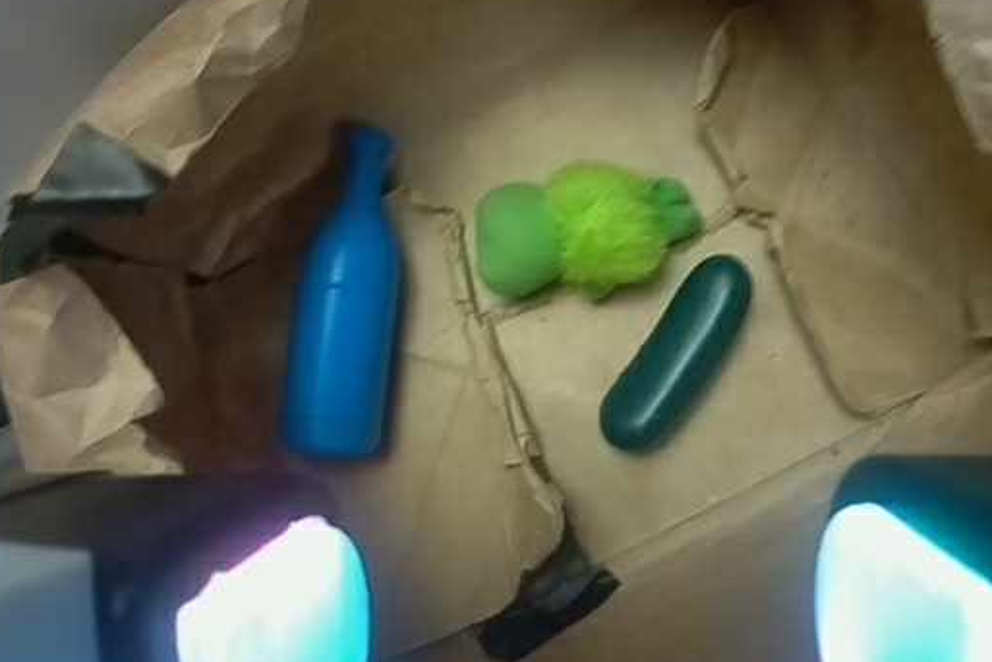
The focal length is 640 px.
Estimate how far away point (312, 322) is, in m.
0.202
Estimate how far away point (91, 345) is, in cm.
13.1
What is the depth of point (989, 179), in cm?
19.4
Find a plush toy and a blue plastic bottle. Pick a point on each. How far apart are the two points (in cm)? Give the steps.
Plush toy: pixel (594, 229), depth ≈ 19.9 cm
Blue plastic bottle: pixel (341, 341), depth ≈ 20.3 cm
Gap across the image ≈ 8.8 cm
Depth gap = 20.3 − 19.9 = 0.4 cm
Total distance = √(gap across the image² + depth gap²) = √(8.8² + 0.4²) = 8.8 cm
